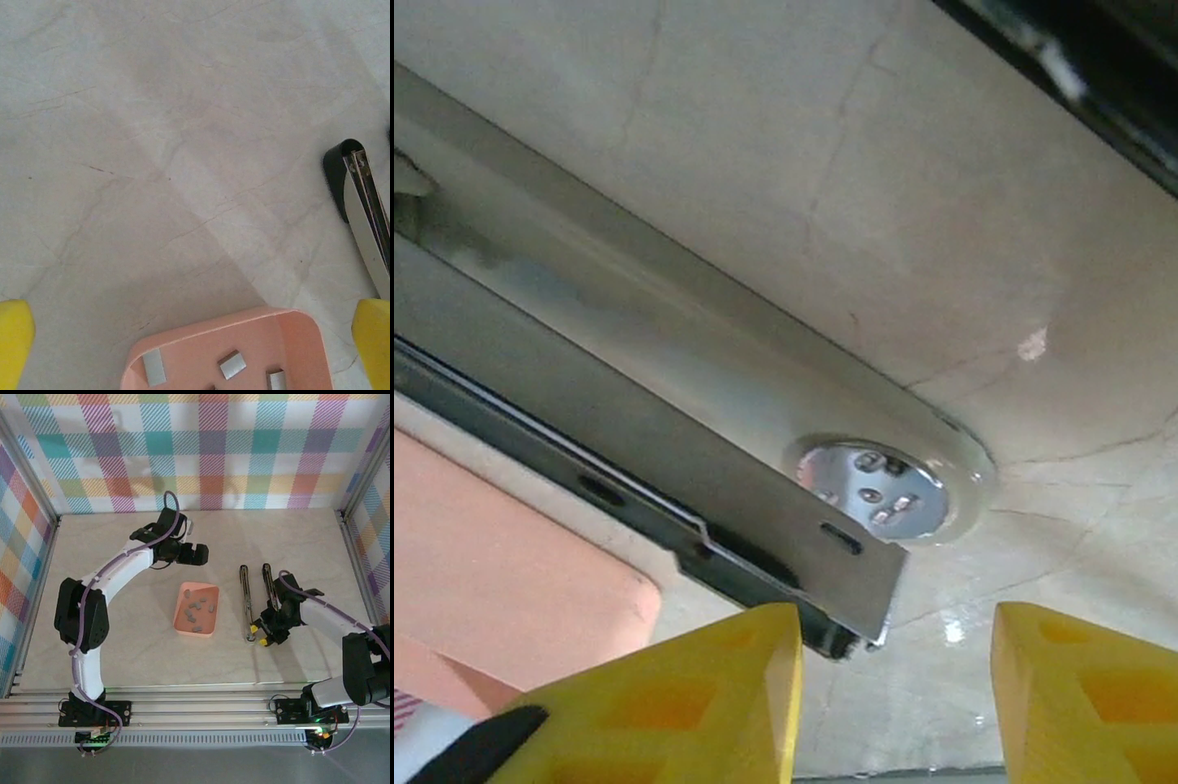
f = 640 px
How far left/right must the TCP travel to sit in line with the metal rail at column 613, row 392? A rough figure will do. Left by 4 cm
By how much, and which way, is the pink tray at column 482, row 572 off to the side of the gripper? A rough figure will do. Left by 11 cm
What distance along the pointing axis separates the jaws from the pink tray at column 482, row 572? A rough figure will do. Approximately 7 cm
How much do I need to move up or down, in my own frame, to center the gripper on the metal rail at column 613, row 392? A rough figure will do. Up by 3 cm
